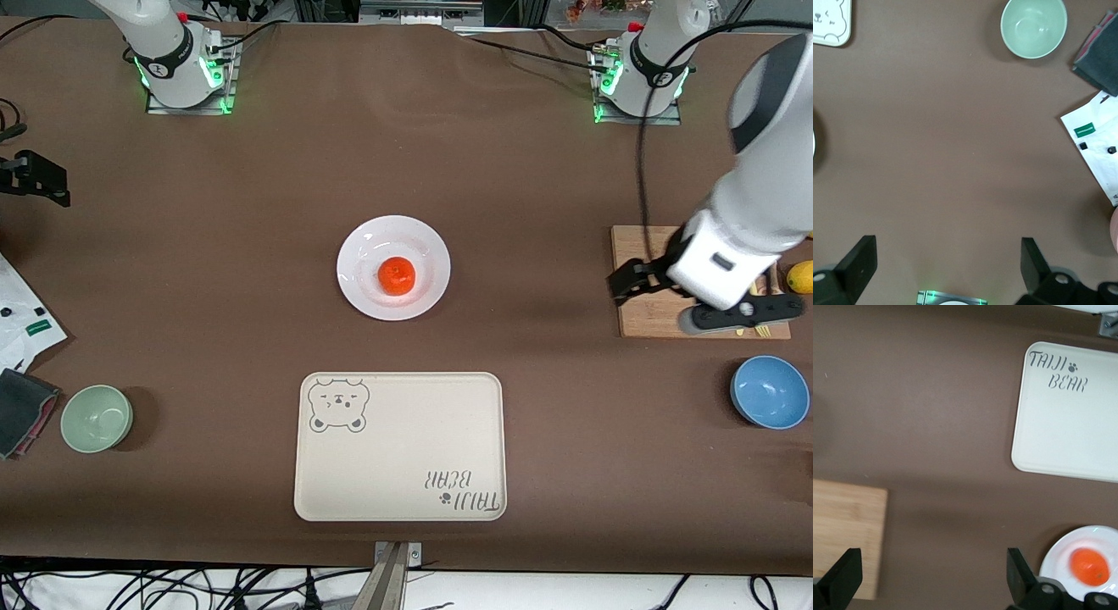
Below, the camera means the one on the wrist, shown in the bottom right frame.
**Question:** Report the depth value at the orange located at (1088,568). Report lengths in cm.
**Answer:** 52.9

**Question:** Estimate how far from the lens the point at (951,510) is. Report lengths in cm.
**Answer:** 52.0

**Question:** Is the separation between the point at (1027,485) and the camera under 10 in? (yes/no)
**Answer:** no

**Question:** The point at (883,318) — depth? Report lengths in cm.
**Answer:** 47.7

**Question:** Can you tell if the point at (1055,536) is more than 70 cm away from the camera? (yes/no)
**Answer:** no

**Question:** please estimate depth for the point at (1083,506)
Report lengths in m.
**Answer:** 0.560

